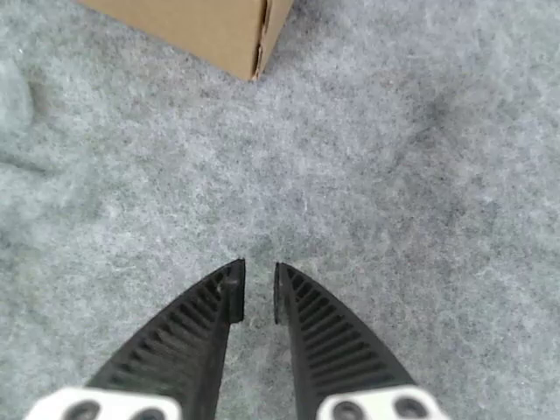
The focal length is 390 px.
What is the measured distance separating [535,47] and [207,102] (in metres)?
0.144

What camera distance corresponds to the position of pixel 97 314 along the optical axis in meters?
0.145

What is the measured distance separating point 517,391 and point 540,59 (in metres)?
0.139

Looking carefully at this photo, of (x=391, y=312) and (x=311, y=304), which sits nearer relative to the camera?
(x=311, y=304)

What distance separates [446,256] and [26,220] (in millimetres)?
161

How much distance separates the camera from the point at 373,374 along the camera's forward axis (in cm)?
8.1

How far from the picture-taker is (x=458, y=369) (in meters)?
0.153

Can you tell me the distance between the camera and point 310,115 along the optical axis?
6.33 inches

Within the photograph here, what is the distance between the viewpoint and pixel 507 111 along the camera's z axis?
0.168 m

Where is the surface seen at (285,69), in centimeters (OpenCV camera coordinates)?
(-0.1, -5.8, 16.2)

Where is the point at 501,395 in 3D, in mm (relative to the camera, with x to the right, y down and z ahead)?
(83, 72, 153)

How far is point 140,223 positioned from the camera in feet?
0.493

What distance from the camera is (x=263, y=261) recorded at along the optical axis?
152 mm

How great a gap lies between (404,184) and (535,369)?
0.089 meters

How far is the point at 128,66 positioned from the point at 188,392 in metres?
0.129

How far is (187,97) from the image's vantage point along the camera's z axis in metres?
0.157

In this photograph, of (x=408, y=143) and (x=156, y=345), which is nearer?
(x=156, y=345)

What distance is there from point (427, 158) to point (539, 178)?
0.048 meters

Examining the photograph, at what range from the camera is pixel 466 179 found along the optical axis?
16.3cm

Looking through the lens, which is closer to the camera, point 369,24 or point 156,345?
point 156,345

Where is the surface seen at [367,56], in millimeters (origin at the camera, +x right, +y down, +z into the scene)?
(33, -64, 165)
